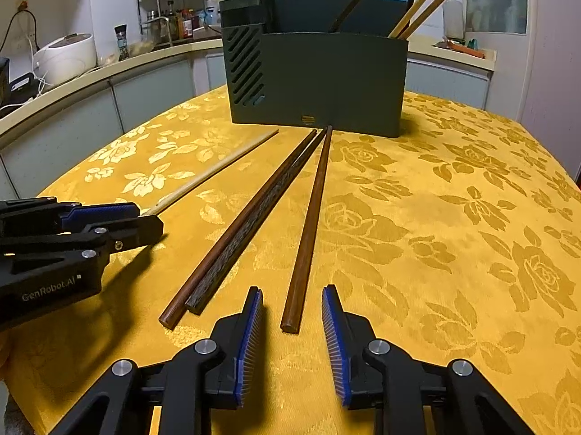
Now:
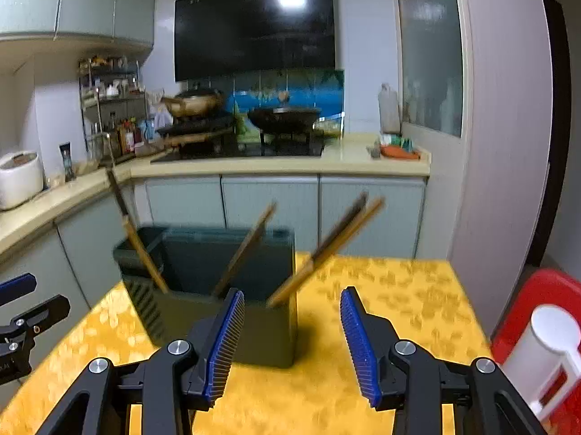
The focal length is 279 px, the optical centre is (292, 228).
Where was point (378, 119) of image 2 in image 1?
[442, 26]
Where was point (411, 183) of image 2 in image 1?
[476, 76]
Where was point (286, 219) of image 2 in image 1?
hidden
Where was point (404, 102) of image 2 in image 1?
[468, 13]
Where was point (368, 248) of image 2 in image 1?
hidden
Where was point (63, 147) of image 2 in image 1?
[118, 29]
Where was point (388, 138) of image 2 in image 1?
[452, 41]
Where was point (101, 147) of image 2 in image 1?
[157, 32]
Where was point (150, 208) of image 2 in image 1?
[209, 77]
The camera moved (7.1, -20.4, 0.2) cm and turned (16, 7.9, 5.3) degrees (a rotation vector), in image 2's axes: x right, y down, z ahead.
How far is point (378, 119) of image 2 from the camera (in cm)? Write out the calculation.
In image 1: (442, 26)
Lens distortion: too large to triangulate
Depth ≈ 133.3 cm
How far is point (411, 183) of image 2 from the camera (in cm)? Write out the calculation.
In image 1: (476, 76)
Lens distortion: too large to triangulate
Depth ≈ 90.3 cm
